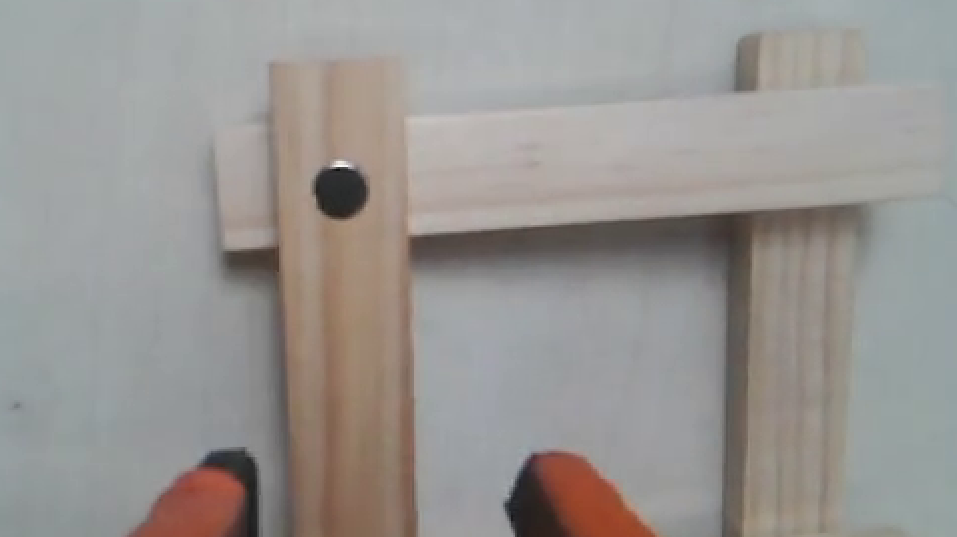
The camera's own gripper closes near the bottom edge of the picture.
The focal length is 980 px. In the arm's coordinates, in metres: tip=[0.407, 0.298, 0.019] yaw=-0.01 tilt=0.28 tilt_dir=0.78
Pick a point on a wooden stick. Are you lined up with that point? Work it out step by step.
Wooden stick: at (335, 110)
Where the gripper would land: (376, 481)
Offset right in the picture ~ -0.005 m
Offset up in the picture ~ 0.050 m
Picture right, in the arm's axes = (cos(yaw), sin(yaw)) = (cos(-0.01), sin(-0.01)) = (1.000, -0.010)
Picture up, in the arm's axes = (-sin(yaw), cos(yaw)) = (0.010, 1.000)
Move = offset right * picture right + offset up * picture up = -0.005 * (1.000, -0.010) + 0.050 * (0.010, 1.000) = (-0.005, 0.050) m
Target = tip + move = (0.407, 0.298) + (-0.005, 0.050) = (0.402, 0.348) m
Length of the move = sqrt((-0.005)**2 + 0.050**2) = 0.050 m
Lined up (within 0.02 m)? 0.050 >= 0.02, so no
